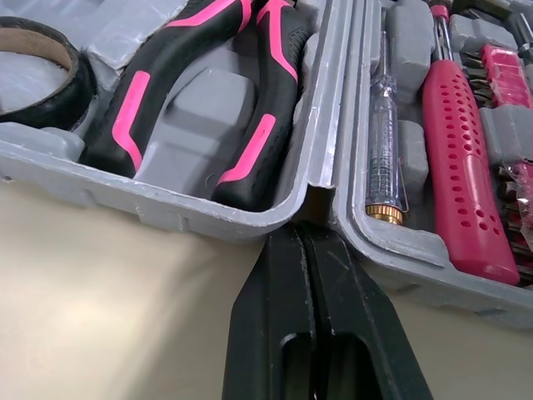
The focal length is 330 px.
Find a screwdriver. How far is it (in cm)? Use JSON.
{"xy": [469, 225], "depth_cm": 9.4}
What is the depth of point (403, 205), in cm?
9.6
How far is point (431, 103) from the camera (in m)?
0.125
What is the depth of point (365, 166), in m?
0.093
